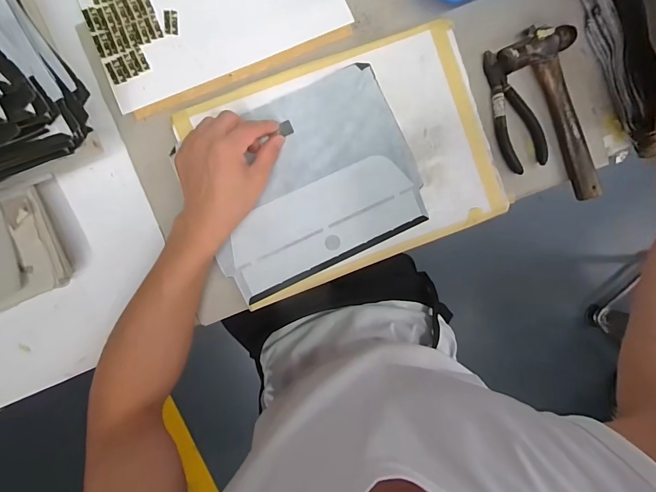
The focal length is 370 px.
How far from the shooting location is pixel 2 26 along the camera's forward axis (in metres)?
0.313

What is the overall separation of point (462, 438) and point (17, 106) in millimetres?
417

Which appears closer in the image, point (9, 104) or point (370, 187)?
point (9, 104)

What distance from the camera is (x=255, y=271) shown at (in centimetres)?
42.3

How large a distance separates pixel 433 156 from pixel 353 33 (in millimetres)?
173

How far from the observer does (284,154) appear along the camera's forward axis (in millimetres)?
422

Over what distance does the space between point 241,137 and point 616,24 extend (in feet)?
1.399

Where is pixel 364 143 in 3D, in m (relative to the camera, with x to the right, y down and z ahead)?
(0.042, -0.119, 0.426)

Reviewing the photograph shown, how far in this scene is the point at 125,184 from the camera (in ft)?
1.371

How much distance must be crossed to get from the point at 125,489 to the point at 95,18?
1.577ft

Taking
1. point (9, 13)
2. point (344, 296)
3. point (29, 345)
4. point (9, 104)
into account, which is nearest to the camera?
point (9, 104)

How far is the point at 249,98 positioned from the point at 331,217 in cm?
16.7

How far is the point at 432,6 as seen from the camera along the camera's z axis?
1.396 ft

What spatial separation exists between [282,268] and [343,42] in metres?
0.277

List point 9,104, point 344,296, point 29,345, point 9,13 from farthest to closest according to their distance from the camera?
point 344,296
point 29,345
point 9,13
point 9,104

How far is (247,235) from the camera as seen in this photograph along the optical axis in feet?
1.376

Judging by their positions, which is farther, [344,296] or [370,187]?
[344,296]

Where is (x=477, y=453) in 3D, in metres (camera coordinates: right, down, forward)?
(0.104, 0.144, 0.256)

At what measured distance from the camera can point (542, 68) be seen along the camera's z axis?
17.12 inches

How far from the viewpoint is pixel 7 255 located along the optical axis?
371 millimetres

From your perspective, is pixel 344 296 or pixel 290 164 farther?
pixel 344 296

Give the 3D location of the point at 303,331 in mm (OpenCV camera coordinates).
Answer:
(-39, 137, 587)

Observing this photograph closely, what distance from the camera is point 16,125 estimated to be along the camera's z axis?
281 millimetres
